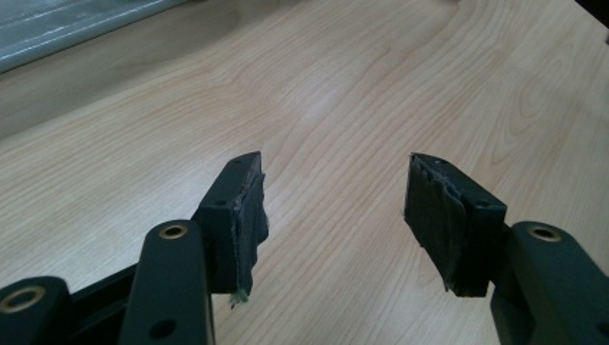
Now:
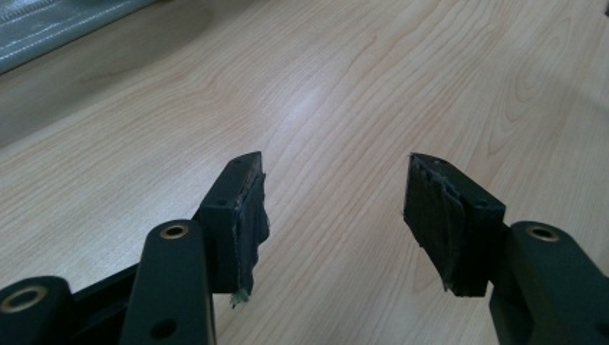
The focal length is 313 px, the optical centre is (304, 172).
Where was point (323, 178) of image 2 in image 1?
[337, 174]
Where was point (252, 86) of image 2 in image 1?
[273, 84]
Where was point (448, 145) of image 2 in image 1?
[454, 153]
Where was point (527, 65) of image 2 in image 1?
[531, 84]
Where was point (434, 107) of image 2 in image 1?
[442, 116]
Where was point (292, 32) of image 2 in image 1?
[312, 37]
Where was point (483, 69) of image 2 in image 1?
[489, 85]
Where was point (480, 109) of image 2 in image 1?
[485, 122]
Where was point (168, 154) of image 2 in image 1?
[194, 140]
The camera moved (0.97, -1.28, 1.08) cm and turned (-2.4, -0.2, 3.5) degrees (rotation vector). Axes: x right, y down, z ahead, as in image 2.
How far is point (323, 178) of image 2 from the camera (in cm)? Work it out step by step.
In image 1: (337, 174)
Lens distortion: small
Without the rotation = (337, 174) rotated by (2.4, 0.2, -3.5) degrees = (338, 159)
Parallax in y = 159 − 178 = -19 px
Pixels from centre = 159 − 172 = -13 px
Depth = (focal length × move down − pixels from centre × move ahead) ÷ parallax = (313 × (-1.28) − (-13) × 1.08) ÷ (-19) = (-400.64 − (-14.04)) ÷ (-19) = -386.6 ÷ (-19) = 20.3 cm
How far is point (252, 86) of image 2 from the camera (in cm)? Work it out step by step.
In image 1: (273, 84)
Lens distortion: small
Without the rotation = (273, 84) rotated by (2.4, 0.2, -3.5) degrees = (268, 72)
Parallax in x = 268 − 252 = 16 px
Pixels from centre = 268 − 304 = -36 px
Depth = (focal length × move right − pixels from centre × move ahead) ÷ parallax = (313 × 0.97 − (-36) × 1.08) ÷ 16 = (303.61 − (-38.88)) ÷ 16 = 342.49 ÷ 16 = 21.4 cm
